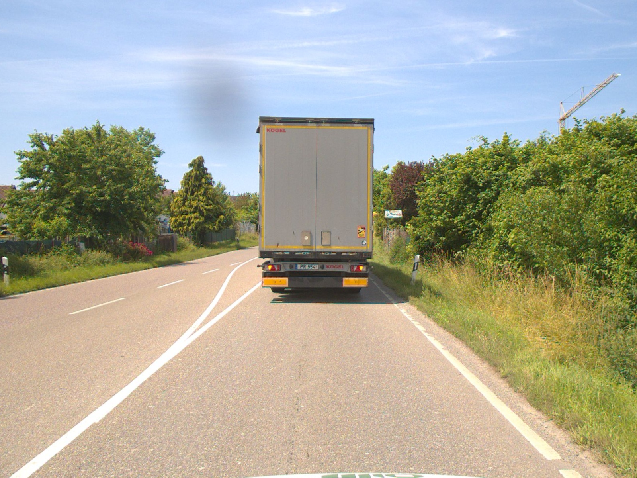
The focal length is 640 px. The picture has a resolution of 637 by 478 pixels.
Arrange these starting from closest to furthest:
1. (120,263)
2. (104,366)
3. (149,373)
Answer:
(149,373), (104,366), (120,263)

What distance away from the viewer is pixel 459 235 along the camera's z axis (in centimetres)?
2115

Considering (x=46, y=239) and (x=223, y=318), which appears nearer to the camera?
(x=223, y=318)

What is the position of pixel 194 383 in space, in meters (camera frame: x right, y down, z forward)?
(-1.29, 1.43, 6.72)

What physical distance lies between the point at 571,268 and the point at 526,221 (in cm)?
127

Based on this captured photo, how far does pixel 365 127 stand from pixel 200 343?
22.2 ft

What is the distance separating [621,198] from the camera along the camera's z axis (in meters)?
11.0

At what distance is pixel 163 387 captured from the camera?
21.7 ft

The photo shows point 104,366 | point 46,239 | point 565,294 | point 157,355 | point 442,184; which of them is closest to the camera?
point 104,366

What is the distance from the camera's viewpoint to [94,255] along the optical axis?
29.4m

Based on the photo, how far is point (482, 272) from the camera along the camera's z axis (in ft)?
52.9

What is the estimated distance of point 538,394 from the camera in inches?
231

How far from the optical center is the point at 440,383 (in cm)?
659

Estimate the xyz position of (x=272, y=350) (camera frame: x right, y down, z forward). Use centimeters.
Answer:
(-61, 141, 858)

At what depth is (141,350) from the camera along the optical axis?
8.51 meters

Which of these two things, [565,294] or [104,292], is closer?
[565,294]

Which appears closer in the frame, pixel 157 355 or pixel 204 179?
pixel 157 355

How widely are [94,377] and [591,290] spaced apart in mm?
8319

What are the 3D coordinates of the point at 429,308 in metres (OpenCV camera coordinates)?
(2.10, 1.25, 12.06)

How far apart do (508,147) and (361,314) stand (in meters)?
9.77

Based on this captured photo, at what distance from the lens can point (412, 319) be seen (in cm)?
1155

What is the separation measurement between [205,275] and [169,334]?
13.4 meters

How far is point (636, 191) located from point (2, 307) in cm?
1305
